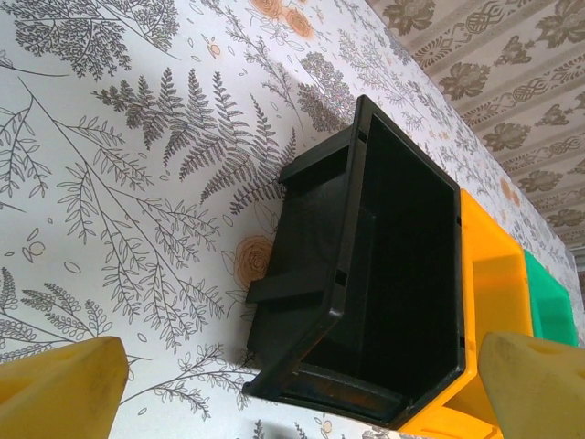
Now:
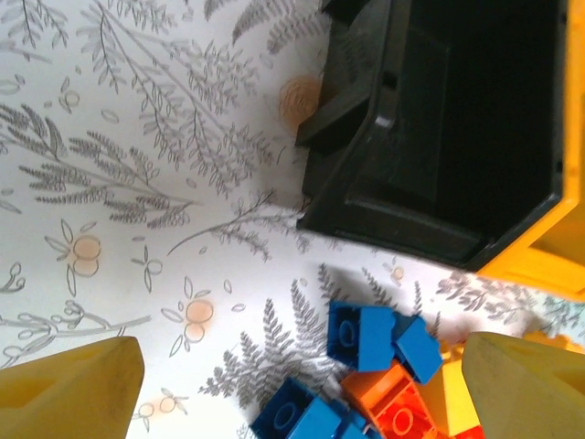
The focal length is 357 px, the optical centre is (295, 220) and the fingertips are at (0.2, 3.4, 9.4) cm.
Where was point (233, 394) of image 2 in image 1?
out of view
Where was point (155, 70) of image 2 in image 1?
[126, 224]
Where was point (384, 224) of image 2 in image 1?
[322, 389]
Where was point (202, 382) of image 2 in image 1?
out of view
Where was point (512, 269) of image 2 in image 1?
[428, 426]
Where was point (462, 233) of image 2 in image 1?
[386, 395]
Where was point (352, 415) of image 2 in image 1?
out of view
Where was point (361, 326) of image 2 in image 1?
out of view
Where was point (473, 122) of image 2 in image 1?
[394, 287]
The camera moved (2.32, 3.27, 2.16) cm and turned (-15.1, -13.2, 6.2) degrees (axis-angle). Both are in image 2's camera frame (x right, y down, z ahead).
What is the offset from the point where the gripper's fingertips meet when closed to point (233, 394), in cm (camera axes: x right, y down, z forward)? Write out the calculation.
Same point in image 1: out of view, so can't triangulate
Depth ≈ 17.6 cm
Right of the camera = (x − centre x) × depth ÷ focal length = (233 − 295) × 17.6 ÷ 357 = -3.1 cm
Down from the camera = (y − centre y) × depth ÷ focal length = (394 − 220) × 17.6 ÷ 357 = 8.6 cm
From the fingertips = (right, down, depth) − fingertips = (-3.1, 8.6, 17.6) − (0.2, 3.4, 9.4) = (-3.3, 5.2, 8.2) cm
Would the fingertips close on that exact spot? no
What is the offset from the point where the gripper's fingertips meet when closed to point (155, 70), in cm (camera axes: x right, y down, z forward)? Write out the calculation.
Same point in image 1: (126, 224)
Lens distortion: small
Without the rotation = (126, 224) rotated by (15.1, 13.2, -6.2) degrees = (212, 144)
Shift in y = 144 − 70 = 74 px
Pixels from centre = 144 − 220 = -76 px
Depth = (focal length × move down − pixels from centre × move ahead) ÷ shift = (357 × 3.27 − (-76) × 2.16) ÷ 74 = (1167.39 − (-164.16)) ÷ 74 = 1331.55 ÷ 74 = 18.0 cm
Right of the camera = (x − centre x) × depth ÷ focal length = (155 − 295) × 18.0 ÷ 357 = -7.1 cm
Down from the camera = (y − centre y) × depth ÷ focal length = (70 − 220) × 18.0 ÷ 357 = -7.6 cm
From the fingertips = (right, down, depth) − fingertips = (-7.1, -7.6, 18.0) − (0.2, 3.4, 9.4) = (-7.3, -11.0, 8.6) cm
Would the fingertips close on that exact spot? no
